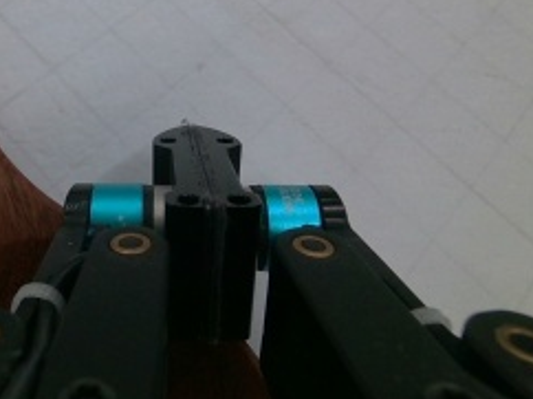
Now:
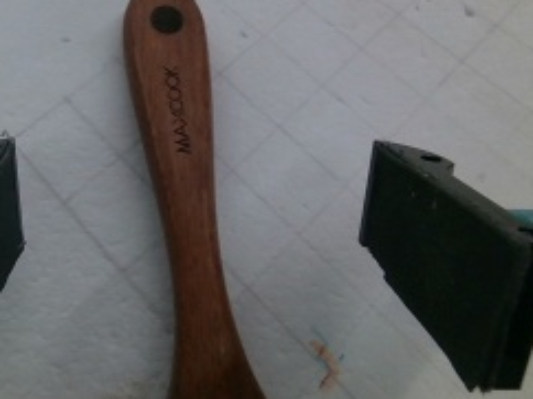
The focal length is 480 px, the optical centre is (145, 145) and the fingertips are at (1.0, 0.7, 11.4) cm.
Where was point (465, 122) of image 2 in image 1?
[196, 15]
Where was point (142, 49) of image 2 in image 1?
out of view
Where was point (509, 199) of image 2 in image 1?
[223, 89]
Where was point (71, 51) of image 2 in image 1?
out of view
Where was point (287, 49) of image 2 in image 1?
out of view
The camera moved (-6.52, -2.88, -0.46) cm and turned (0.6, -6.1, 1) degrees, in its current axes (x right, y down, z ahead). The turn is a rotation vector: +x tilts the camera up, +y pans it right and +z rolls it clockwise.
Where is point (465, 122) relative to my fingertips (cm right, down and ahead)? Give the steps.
In image 1: (196, 15)
Lens distortion: small
Without the rotation = (196, 15) rotated by (-0.6, 6.1, -1) degrees = (246, 17)
Parallax in x = 246 - 465 = -219 px
Pixels from centre = 246 - 145 = 101 px
Depth = (focal length * move right - pixels from centre * move ahead) / parallax = (480 * (-6.52) - 101 * (-0.46)) / (-219) = (-3129.6 - (-46.46)) / (-219) = -3083.14 / (-219) = 14.1 cm
Right of the camera = (x - centre x) * depth / focal length = (465 - 145) * 14.1 / 480 = 9.4 cm
Down from the camera = (y - centre y) * depth / focal length = (122 - 145) * 14.1 / 480 = -0.7 cm
From the fingertips = (right, down, depth) - fingertips = (9.4, -0.7, 14.1) - (1.0, 0.7, 11.4) = (8.4, -1.4, 2.7) cm
Between the fingers? no
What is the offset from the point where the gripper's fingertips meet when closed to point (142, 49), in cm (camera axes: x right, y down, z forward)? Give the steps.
In image 1: out of view, so can't triangulate
Depth by eye: about 13.3 cm
Right of the camera = (x - centre x) * depth / focal length = (142 - 145) * 13.3 / 480 = -0.1 cm
Down from the camera = (y - centre y) * depth / focal length = (49 - 145) * 13.3 / 480 = -2.7 cm
From the fingertips = (right, down, depth) - fingertips = (-0.1, -2.7, 13.3) - (1.0, 0.7, 11.4) = (-1.1, -3.4, 1.9) cm
Between the fingers? no
